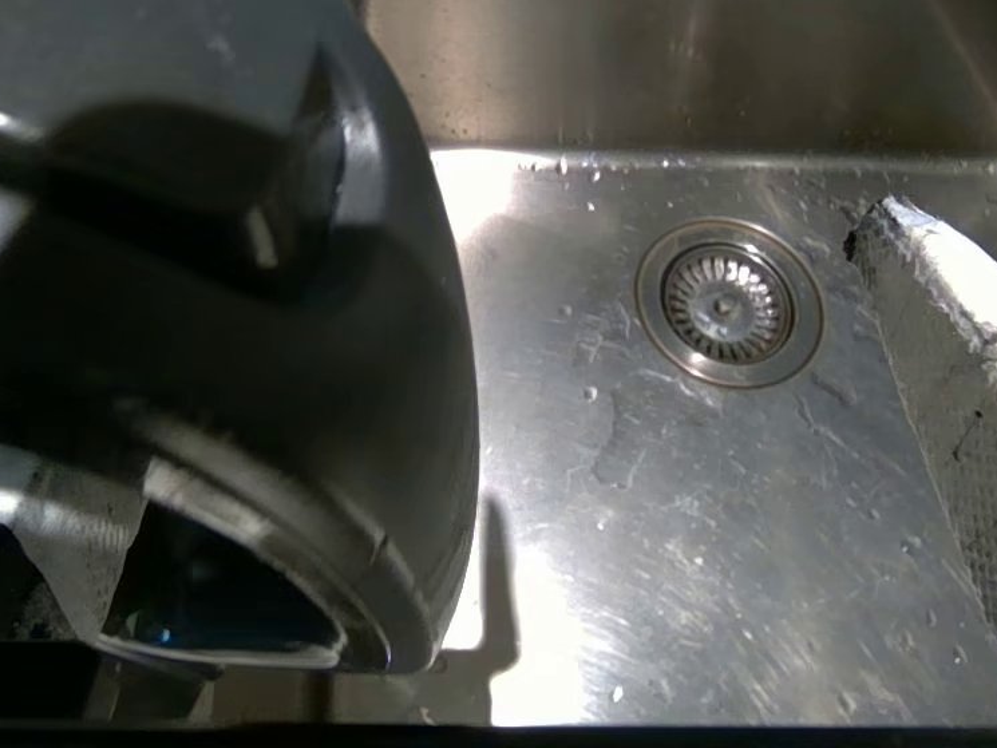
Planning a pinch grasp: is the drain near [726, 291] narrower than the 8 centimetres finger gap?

no

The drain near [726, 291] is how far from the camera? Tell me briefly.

54.2 centimetres or so.

